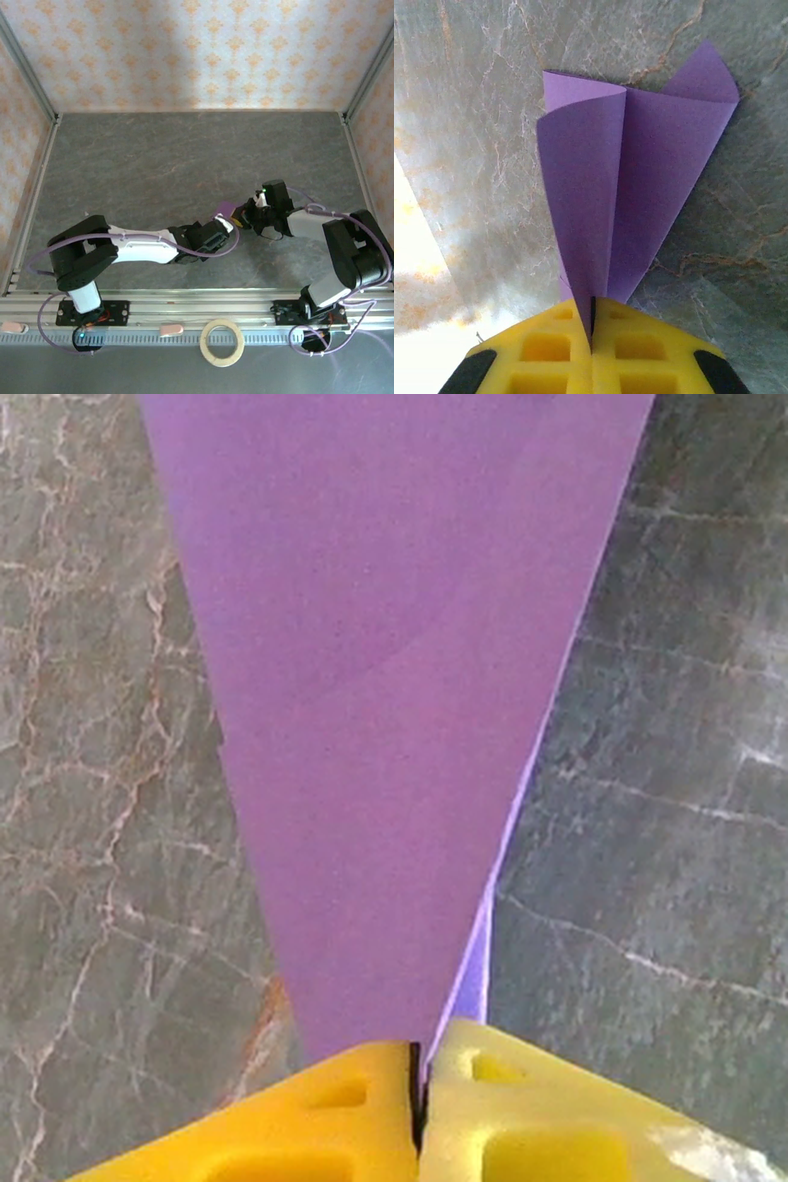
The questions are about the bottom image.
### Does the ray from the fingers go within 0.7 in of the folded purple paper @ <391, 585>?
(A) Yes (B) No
B

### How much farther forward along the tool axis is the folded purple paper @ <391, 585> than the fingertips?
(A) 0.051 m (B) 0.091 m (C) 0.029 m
A

